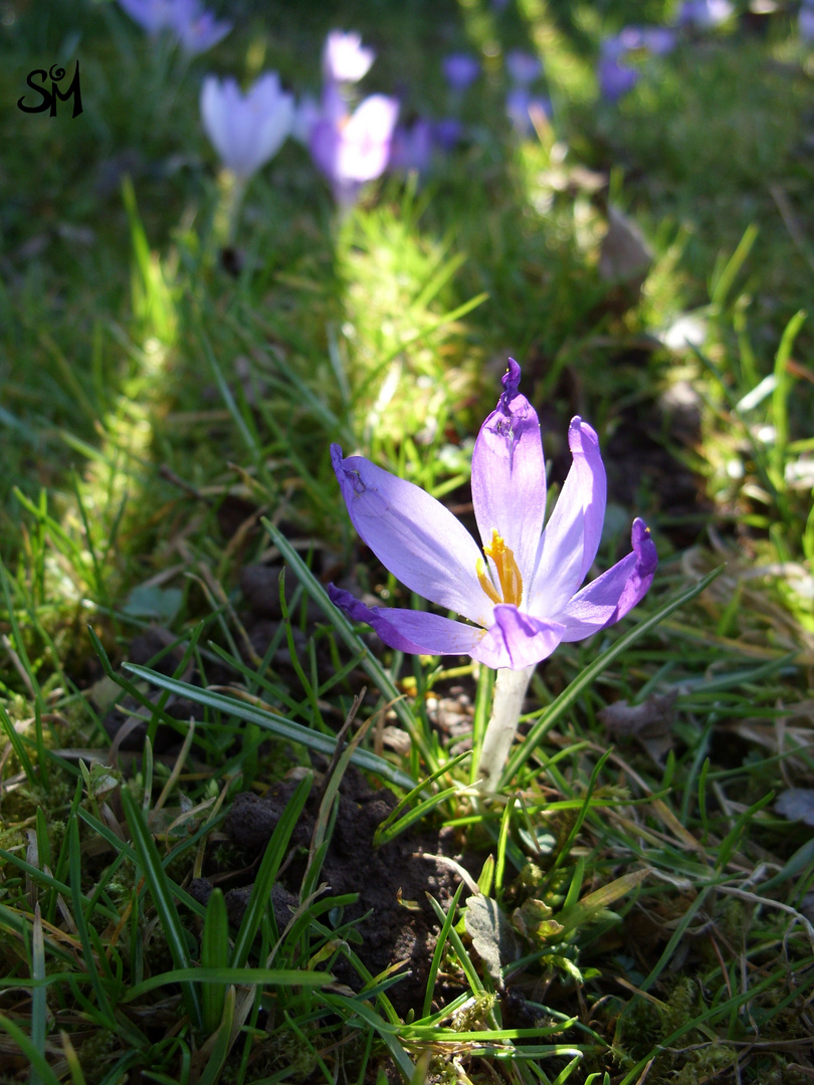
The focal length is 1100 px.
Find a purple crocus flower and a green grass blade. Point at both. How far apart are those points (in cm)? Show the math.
Purple crocus flower: pixel (511, 557), depth ~ 20.6 cm
Green grass blade: pixel (270, 723), depth ~ 22.0 cm
Difference in the image plane ~ 5.7 cm
Depth difference = 22.0 - 20.6 = 1.4 cm
Distance = sqrt(difference in the image plane**2 + depth difference**2) = sqrt(5.7**2 + 1.4**2) = 5.9 cm
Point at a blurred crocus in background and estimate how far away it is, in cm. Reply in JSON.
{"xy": [244, 131], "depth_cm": 41.7}
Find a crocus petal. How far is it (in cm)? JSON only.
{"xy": [512, 475], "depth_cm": 21.0}
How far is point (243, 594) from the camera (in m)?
0.28
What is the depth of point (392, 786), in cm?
23.6
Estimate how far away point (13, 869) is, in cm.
21.9
